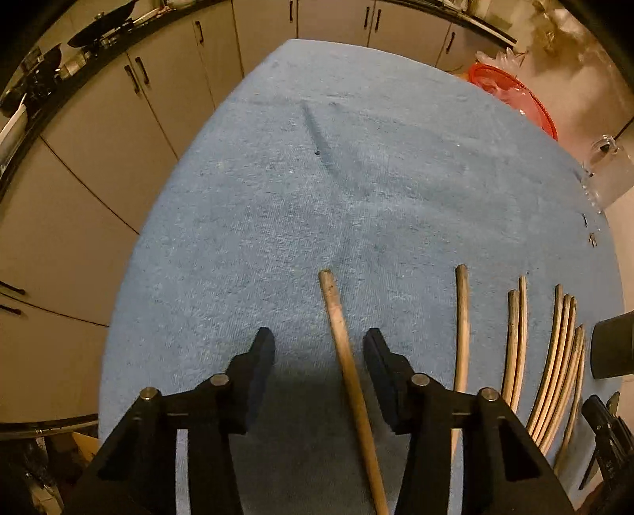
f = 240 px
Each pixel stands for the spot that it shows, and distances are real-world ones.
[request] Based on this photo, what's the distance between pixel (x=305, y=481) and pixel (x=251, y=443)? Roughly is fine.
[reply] I'd say 39 mm.
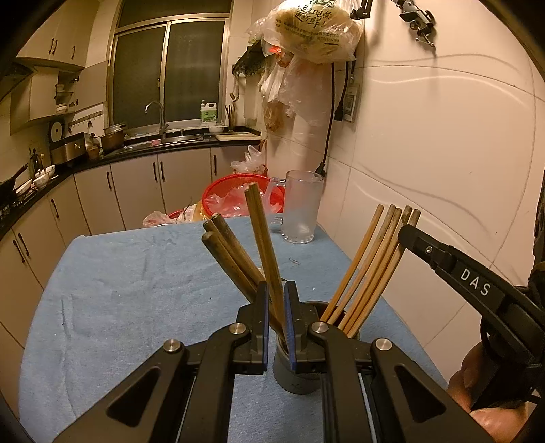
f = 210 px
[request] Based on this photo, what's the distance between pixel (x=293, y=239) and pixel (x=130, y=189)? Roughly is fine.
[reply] I'd say 1310 mm.
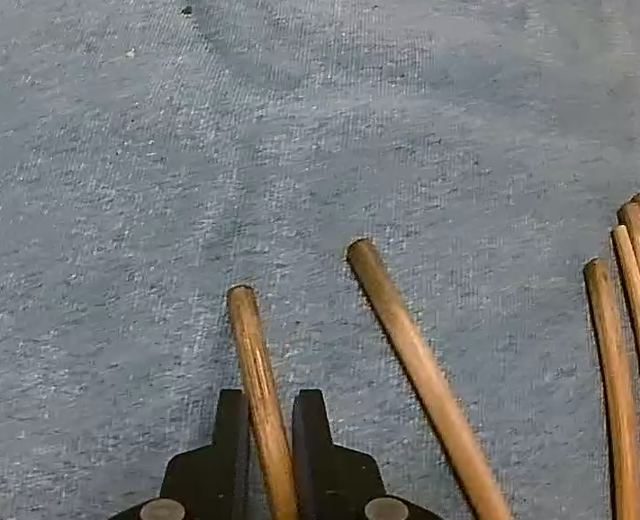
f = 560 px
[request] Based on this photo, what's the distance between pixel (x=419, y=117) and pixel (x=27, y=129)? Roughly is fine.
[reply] I'd say 120 mm.
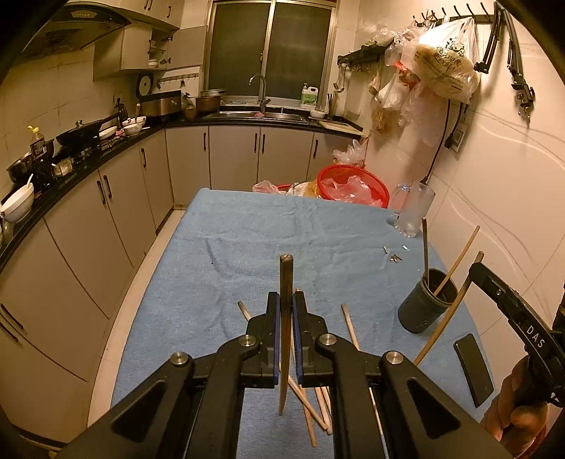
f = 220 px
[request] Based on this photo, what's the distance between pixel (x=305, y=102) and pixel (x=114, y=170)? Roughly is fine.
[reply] I'd say 1628 mm.
